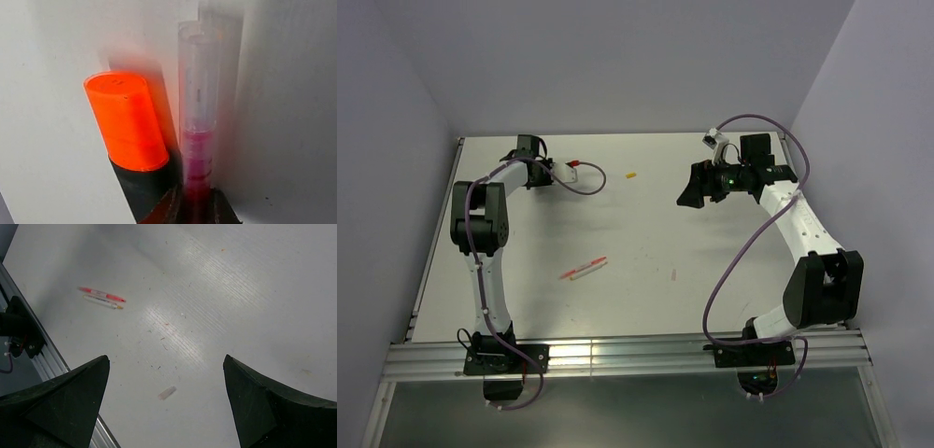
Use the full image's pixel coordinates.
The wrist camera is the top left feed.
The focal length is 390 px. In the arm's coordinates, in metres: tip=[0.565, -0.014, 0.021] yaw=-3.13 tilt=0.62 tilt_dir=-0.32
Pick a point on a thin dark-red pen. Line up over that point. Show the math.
Thin dark-red pen: at (197, 160)
Spot straight below the gripper: (205, 190)
Error right in the image ≈ 0.004 m
Error up in the image ≈ 0.026 m
Image right, in the arm's axes = (cos(yaw), sin(yaw)) = (cos(-3.13), sin(-3.13)) = (-1.000, -0.012)
Image up, in the arm's axes = (-sin(yaw), cos(yaw)) = (0.012, -1.000)
Move = error right * image right + error up * image up = 0.004 * (-1.000, -0.012) + 0.026 * (0.012, -1.000) = (-0.004, -0.026) m
Target = tip + move = (0.565, -0.014) + (-0.004, -0.026) = (0.561, -0.040) m
Distance to move = sqrt((-0.004)^2 + (-0.026)^2) = 0.026 m
Lined up already (within 0.02 m)? 0.026 >= 0.02, so no
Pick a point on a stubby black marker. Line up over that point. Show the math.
Stubby black marker: at (132, 139)
Spot straight below the gripper: (205, 190)
Error right in the image ≈ -0.019 m
Error up in the image ≈ 0.028 m
Image right, in the arm's axes = (cos(yaw), sin(yaw)) = (cos(-3.13), sin(-3.13)) = (-1.000, -0.012)
Image up, in the arm's axes = (-sin(yaw), cos(yaw)) = (0.012, -1.000)
Move = error right * image right + error up * image up = -0.019 * (-1.000, -0.012) + 0.028 * (0.012, -1.000) = (0.019, -0.028) m
Target = tip + move = (0.565, -0.014) + (0.019, -0.028) = (0.584, -0.042) m
Distance to move = sqrt(0.019^2 + (-0.028)^2) = 0.034 m
Lined up already (within 0.02 m)? 0.034 >= 0.02, so no
